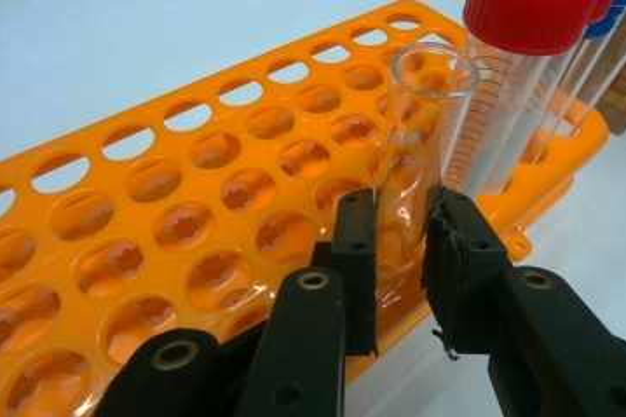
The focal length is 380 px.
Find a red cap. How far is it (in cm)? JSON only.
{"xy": [527, 27], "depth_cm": 6.0}
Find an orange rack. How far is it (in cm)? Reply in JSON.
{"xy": [170, 211], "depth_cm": 12.1}
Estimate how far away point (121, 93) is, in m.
0.217
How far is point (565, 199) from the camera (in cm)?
18.8
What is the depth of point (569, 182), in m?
0.163
